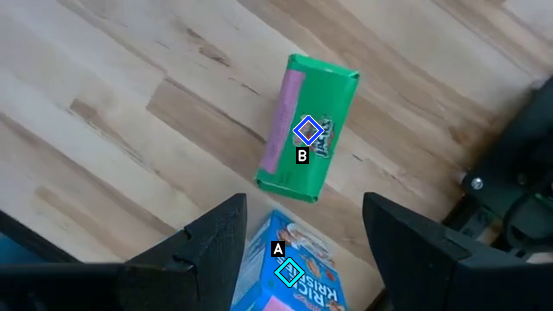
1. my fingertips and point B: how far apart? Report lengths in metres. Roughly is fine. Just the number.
0.05
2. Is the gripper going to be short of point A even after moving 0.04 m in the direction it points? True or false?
true
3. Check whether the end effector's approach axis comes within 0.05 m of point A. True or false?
false
